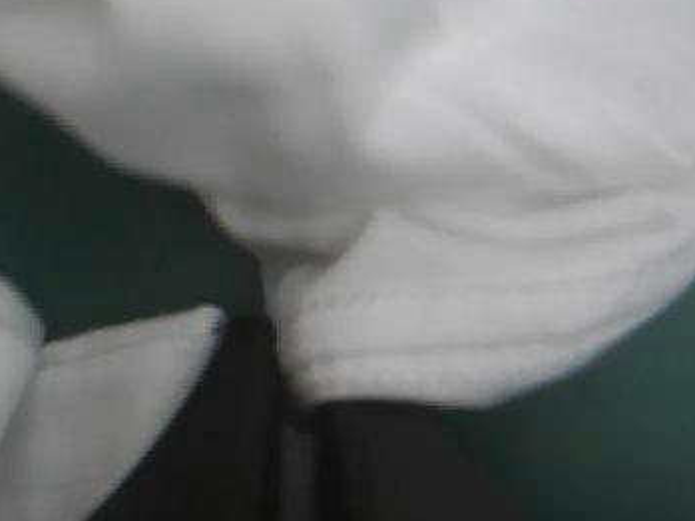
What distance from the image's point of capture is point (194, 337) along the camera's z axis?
0.123 m

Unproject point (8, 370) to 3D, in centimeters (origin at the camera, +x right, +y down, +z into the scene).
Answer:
(-4.1, 1.3, 12.0)

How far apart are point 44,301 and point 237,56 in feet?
0.172

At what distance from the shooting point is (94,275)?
0.434 ft

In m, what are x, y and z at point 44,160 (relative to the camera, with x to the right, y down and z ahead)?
(-0.042, -0.014, 0.133)

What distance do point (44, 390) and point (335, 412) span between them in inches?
1.79

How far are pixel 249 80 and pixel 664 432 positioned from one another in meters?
0.071

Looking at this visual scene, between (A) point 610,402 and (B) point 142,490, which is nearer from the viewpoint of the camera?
(B) point 142,490

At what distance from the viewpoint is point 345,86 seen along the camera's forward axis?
0.099 metres

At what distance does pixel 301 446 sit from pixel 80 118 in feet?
0.141

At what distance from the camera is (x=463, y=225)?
107 mm

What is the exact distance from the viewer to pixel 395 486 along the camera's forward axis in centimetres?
8.5

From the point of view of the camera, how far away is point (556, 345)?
0.352 feet

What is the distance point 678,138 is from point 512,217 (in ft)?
0.071

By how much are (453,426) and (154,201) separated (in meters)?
0.049

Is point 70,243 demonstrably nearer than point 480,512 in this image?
No

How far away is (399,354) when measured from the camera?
0.103 m

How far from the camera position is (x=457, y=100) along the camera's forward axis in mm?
102

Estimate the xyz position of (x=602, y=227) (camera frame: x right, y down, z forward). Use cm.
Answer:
(2.8, -0.4, 11.0)

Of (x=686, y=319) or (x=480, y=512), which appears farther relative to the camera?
(x=686, y=319)

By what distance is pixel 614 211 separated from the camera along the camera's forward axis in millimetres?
110
